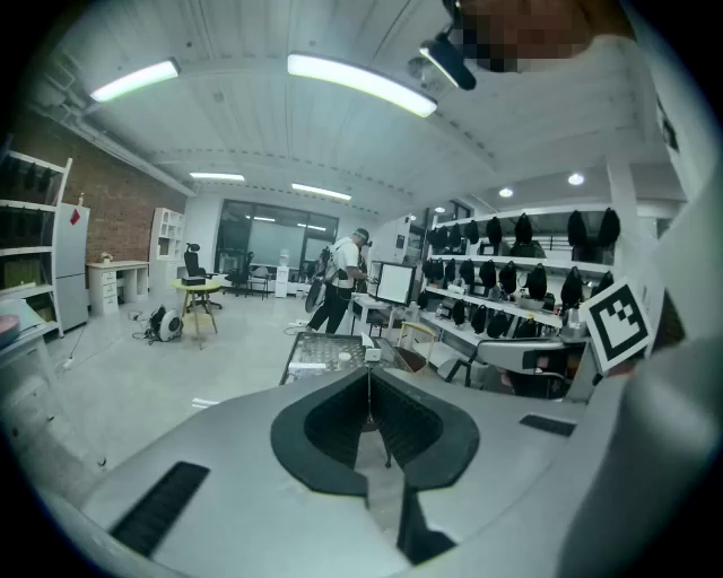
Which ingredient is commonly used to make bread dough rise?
Yeast

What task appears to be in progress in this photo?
No clear manipulation task is visible, as the gripper appears to be empty.

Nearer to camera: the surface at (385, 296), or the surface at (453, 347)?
the surface at (385, 296)

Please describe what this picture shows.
The picture is a wide-angle view over a gripper into a bright, white-floored room with desks, shelves holding many dark items, and a person standing near a monitor.

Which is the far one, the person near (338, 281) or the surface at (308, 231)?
the surface at (308, 231)

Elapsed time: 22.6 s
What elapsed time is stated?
22.6 seconds

